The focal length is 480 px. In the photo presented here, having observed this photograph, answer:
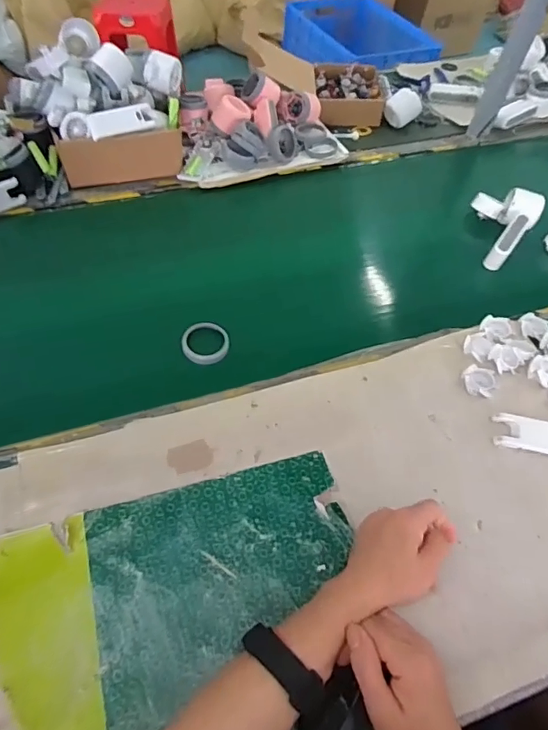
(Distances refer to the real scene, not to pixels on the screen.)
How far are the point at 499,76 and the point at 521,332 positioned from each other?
0.529 metres

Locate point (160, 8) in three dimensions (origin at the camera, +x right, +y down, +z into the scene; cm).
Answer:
(-47.8, -150.4, 189.5)

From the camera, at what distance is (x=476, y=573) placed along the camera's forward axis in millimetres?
482

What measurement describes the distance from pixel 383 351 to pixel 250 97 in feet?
1.860

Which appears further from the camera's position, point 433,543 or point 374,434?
point 374,434

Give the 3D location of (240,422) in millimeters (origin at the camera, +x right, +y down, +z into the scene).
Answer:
(-38, 62, 532)

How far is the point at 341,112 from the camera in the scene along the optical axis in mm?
914

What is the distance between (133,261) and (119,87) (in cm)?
27.4

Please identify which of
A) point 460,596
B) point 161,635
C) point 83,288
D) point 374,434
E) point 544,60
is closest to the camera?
point 161,635

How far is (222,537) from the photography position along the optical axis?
1.538ft

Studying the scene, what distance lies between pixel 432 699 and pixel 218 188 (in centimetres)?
71.5

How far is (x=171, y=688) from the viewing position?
40.1 centimetres

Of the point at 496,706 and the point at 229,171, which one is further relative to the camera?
the point at 229,171

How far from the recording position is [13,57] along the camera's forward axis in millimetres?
1984

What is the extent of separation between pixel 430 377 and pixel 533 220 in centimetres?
34.8

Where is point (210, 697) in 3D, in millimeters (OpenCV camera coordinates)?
(-47, 234, 352)

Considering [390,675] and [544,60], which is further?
[544,60]

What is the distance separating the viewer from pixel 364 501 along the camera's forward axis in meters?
0.504

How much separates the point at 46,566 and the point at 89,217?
527mm

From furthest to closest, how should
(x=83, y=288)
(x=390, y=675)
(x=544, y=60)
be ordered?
(x=544, y=60) > (x=83, y=288) > (x=390, y=675)

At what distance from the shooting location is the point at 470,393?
23.23 inches

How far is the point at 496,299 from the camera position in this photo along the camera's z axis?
2.551 ft

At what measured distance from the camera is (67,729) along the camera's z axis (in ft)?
1.212
